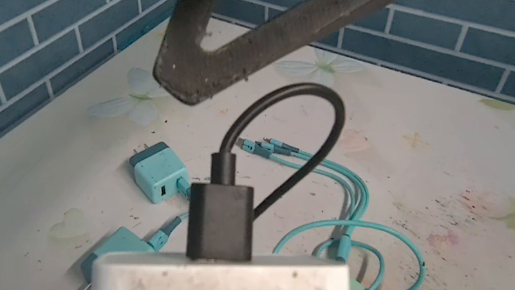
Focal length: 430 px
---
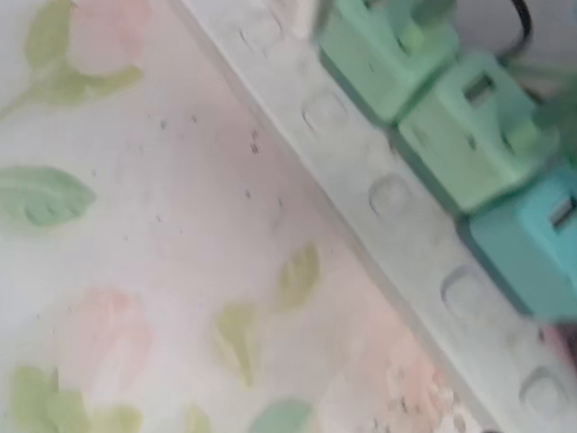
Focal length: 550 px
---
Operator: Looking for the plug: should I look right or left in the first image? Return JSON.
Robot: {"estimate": "left"}
